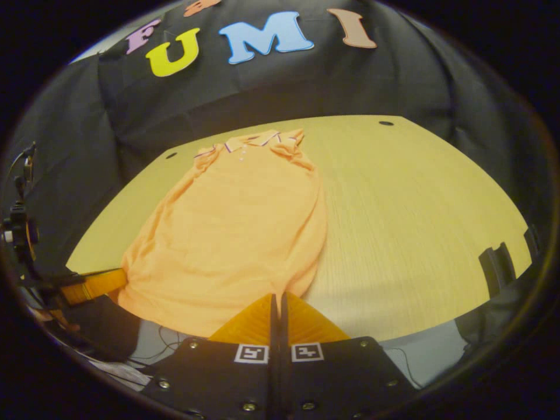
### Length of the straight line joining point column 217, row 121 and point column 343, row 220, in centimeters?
73.0 centimeters

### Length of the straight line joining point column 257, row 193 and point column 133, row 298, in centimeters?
27.2 centimeters

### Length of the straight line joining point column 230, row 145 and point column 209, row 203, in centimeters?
28.8 centimeters

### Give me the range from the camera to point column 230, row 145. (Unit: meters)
0.516 meters

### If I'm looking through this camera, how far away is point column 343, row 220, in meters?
0.230 meters

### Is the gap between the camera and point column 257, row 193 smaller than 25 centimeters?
no

